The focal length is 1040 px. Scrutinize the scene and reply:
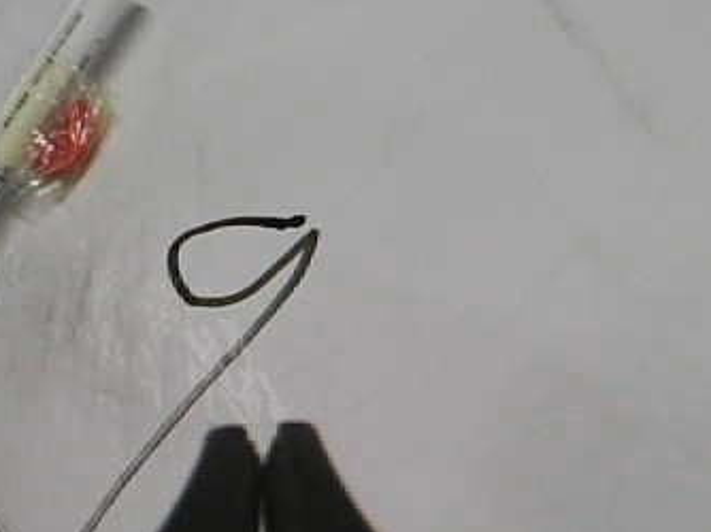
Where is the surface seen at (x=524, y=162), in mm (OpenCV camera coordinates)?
(47, -29, 293)

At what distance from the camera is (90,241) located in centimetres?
35.5

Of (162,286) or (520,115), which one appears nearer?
(520,115)

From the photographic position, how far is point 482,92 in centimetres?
30.7

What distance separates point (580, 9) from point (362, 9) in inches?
2.79

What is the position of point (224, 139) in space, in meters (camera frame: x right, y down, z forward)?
(-0.044, -0.042, 0.344)

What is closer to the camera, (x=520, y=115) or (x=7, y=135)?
(x=520, y=115)

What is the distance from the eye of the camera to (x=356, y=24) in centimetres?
33.5

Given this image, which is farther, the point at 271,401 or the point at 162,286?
the point at 162,286

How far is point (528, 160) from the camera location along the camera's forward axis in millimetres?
293

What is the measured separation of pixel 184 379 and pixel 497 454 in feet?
0.335

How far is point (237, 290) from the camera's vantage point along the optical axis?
32.2 cm

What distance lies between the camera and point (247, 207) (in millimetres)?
331

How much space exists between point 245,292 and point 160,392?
0.136 feet

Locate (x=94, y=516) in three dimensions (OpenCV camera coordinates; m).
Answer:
(-0.080, 0.077, 0.320)

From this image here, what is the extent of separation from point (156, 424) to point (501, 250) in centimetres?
11.9

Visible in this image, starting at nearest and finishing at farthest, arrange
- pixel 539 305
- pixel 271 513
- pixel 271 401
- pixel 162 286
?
1. pixel 271 513
2. pixel 539 305
3. pixel 271 401
4. pixel 162 286

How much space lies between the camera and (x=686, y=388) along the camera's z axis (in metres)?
0.257

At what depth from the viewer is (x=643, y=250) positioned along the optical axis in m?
0.272

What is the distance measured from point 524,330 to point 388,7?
0.118 m

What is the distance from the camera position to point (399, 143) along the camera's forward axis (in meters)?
0.313

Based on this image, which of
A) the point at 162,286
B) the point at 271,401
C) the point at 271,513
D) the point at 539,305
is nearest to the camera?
the point at 271,513

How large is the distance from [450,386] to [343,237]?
5.7cm
